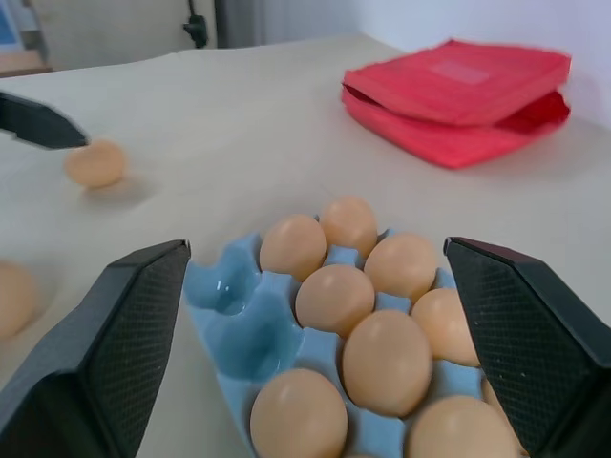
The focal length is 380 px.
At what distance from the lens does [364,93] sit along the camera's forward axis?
466 millimetres

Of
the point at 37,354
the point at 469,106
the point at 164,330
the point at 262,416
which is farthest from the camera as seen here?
the point at 469,106

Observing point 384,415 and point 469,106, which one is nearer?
point 384,415

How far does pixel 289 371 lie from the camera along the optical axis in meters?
0.157

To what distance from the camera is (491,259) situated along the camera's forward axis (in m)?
0.081

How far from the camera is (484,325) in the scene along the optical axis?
0.272ft

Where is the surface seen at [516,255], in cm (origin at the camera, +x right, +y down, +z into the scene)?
(4.6, 0.6, 8.0)

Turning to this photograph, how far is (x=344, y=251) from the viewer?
23.9cm

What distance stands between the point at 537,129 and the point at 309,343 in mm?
411

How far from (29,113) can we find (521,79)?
0.504 metres

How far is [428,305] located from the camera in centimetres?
19.0

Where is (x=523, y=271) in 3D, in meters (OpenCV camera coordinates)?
(0.044, 0.008, 0.073)

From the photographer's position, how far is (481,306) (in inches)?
3.33

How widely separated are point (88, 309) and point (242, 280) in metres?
0.173

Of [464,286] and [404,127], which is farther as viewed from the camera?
[404,127]

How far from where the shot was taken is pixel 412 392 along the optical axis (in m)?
0.162

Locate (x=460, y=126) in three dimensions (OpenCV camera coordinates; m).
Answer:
(0.172, -0.109, 0.400)

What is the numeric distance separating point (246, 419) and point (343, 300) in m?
0.072

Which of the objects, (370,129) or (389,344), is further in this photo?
(370,129)

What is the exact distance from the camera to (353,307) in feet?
0.622

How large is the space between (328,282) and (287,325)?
1.23 inches

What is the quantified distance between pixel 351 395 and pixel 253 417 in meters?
0.045

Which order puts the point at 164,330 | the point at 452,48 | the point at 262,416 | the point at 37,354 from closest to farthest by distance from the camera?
the point at 37,354 → the point at 164,330 → the point at 262,416 → the point at 452,48
